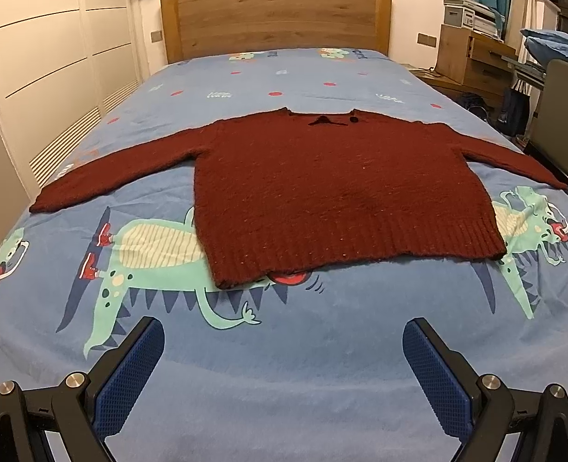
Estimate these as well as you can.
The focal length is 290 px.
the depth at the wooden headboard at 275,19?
1469 millimetres

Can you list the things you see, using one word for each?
Sweater, bed, headboard, cabinet, bag

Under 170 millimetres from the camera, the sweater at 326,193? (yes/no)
no

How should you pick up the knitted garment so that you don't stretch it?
Gently, gripping several layers together

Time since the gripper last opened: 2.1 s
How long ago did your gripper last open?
2.1 s ago

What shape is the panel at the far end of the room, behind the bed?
It is a wide rectangle.

